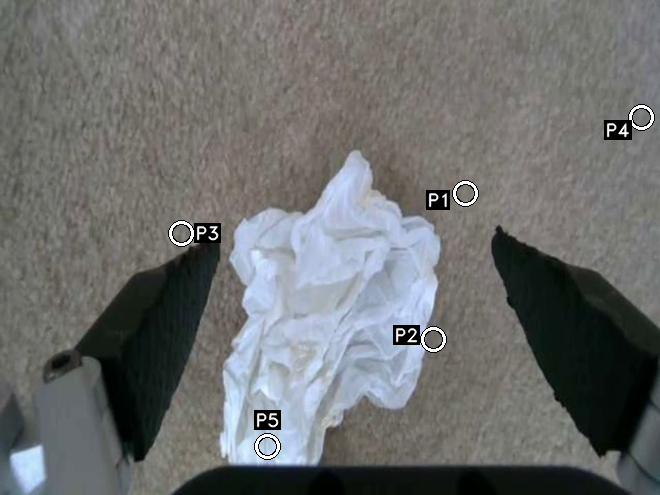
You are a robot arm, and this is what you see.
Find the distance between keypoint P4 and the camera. 0.158 metres.
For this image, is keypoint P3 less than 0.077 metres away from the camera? No.
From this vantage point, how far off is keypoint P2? 0.151 metres.
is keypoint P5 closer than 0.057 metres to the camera No.
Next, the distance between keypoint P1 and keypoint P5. 0.116 metres.
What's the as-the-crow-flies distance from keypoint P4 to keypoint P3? 0.214 metres.
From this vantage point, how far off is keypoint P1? 0.151 metres.
